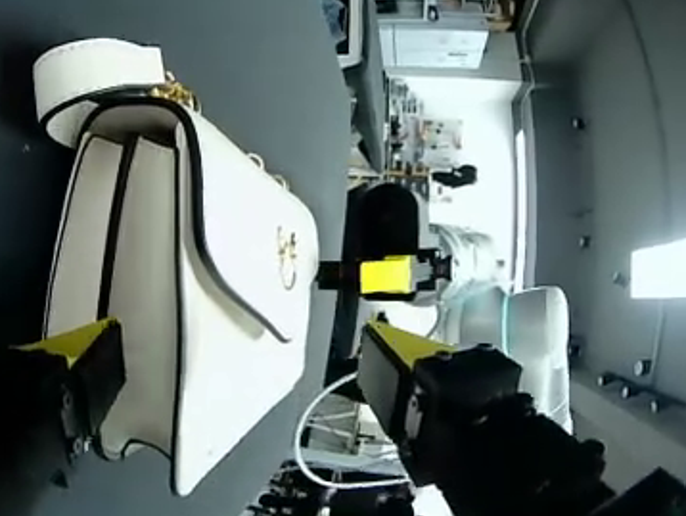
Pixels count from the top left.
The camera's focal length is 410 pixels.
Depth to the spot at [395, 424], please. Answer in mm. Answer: Around 98 mm.
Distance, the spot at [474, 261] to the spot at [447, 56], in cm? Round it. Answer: Around 471 cm.
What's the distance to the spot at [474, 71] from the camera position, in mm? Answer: Around 4907 mm.
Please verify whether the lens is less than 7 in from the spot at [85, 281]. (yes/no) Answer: Yes.
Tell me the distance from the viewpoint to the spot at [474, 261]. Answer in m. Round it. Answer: Around 0.51 m.
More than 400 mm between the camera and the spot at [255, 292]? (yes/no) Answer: No.
